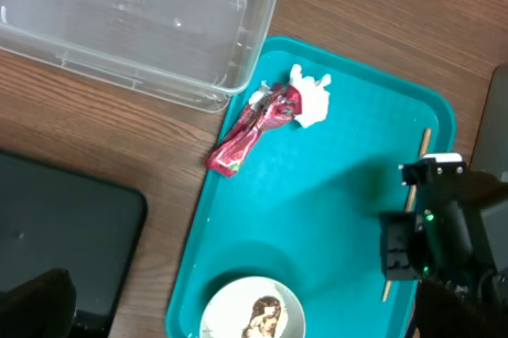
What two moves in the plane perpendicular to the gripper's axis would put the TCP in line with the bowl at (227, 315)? Left by 22 mm and down by 281 mm.
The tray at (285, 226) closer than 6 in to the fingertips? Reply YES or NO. NO.
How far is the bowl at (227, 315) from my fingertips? 365 mm.
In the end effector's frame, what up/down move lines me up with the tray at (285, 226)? Down by 203 mm.
